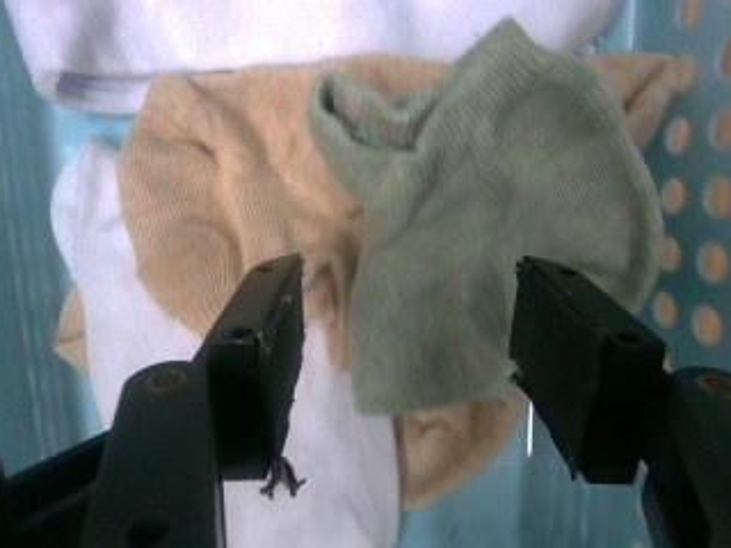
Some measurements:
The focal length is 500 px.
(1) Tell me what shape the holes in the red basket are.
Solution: The basket is blue; its holes are round.
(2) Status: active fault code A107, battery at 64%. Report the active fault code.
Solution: A107
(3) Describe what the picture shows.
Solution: A black two-fingered gripper is above a blue basket holding green, tan and white socks.
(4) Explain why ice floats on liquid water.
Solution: Ice is less dense than liquid water because water expands as it freezes.
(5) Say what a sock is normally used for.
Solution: Covering and warming a foot.
(6) How far does the tan sock seen at (222, 186) lie from the point of view of this shot?
Solution: 5.1 inches
